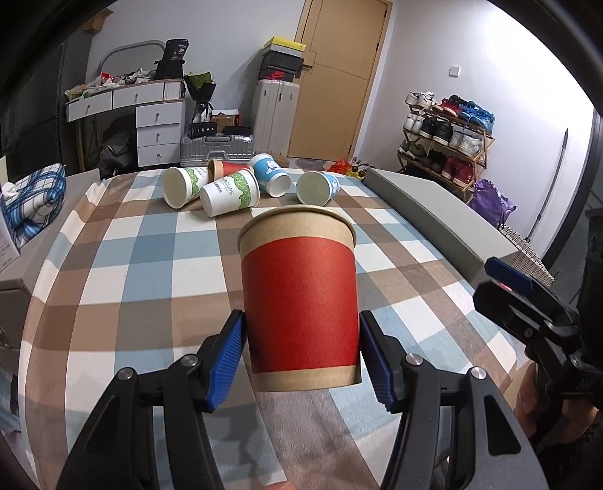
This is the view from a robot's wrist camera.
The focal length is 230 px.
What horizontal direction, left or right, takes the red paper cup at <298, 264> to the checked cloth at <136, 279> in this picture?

left

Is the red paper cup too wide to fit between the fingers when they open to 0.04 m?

Yep.

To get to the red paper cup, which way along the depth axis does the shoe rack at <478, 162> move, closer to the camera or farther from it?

closer

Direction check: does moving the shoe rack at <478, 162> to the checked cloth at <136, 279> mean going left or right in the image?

left

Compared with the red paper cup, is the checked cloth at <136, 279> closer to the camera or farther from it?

farther

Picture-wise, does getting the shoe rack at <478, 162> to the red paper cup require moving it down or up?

down

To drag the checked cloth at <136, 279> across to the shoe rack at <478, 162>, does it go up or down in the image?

up

